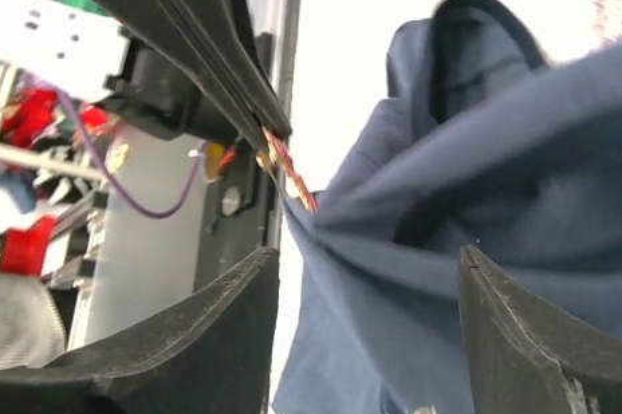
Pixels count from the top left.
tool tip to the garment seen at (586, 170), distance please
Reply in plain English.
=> Straight-line range from the fingertips to the garment seen at (586, 170): 0.121 metres.
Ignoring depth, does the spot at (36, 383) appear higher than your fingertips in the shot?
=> No.
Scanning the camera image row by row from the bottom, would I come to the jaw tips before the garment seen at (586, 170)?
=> Yes.
